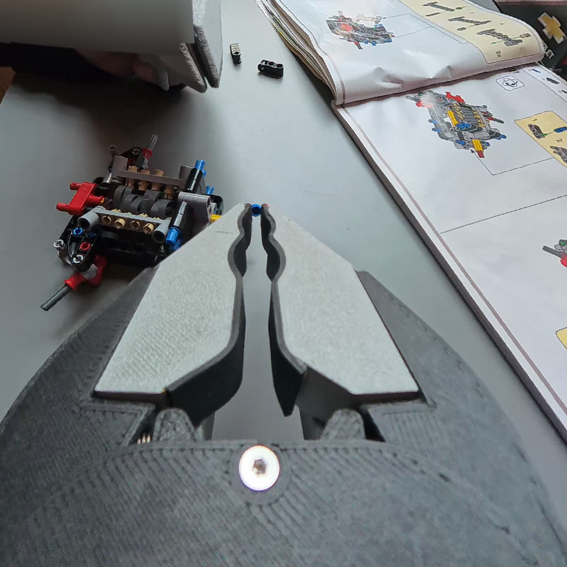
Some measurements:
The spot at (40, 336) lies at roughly 0.17m from the camera.
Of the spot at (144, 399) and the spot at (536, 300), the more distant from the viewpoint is the spot at (536, 300).
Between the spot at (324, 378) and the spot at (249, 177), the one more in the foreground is the spot at (324, 378).
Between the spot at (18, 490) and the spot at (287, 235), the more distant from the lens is the spot at (287, 235).
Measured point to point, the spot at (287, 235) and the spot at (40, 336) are 0.15m apart.
